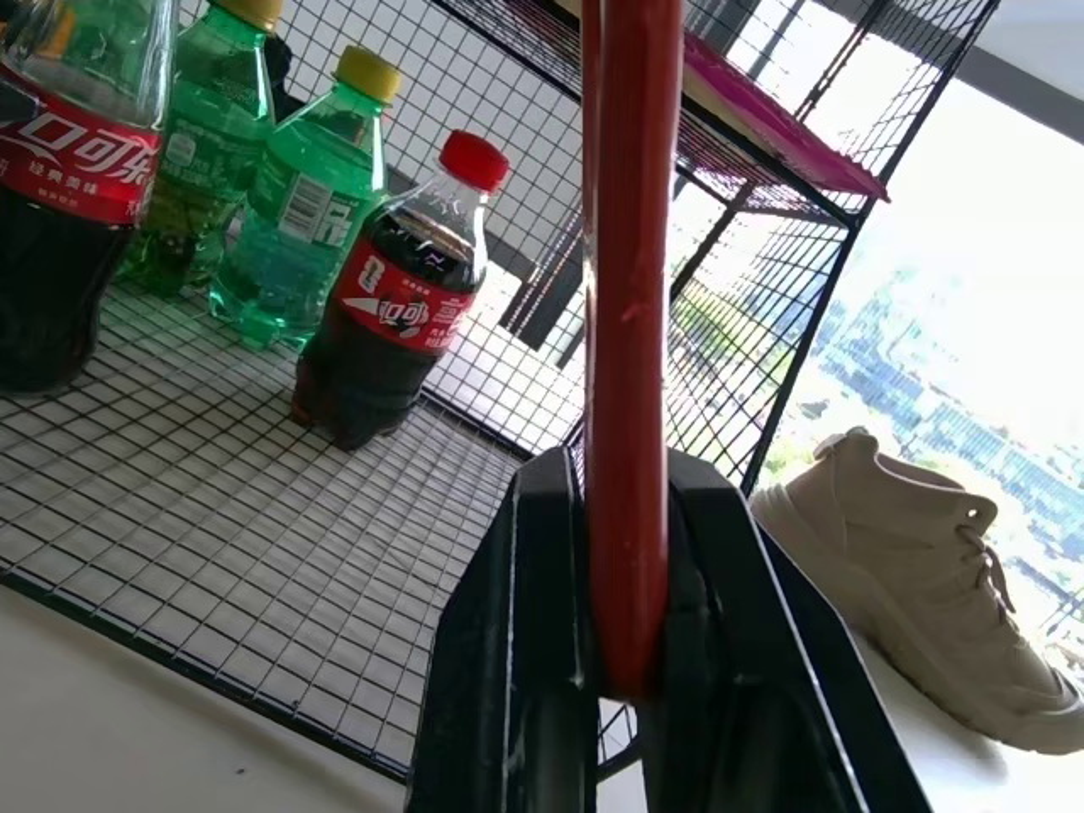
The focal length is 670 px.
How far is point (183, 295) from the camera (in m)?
0.348
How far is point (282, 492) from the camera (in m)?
0.275
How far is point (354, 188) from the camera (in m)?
0.326
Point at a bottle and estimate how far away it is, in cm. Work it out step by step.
Pixel: (409, 283)
Endpoints: (330, 430), (484, 140)
Size in pixels = √((484 - 330)² + (430 - 140)²) = 328 px
Physical size ≈ 14.9 cm
Depth = focal length × physical size / size in pixels = 670 × 14.9 / 328 = 30.4 cm
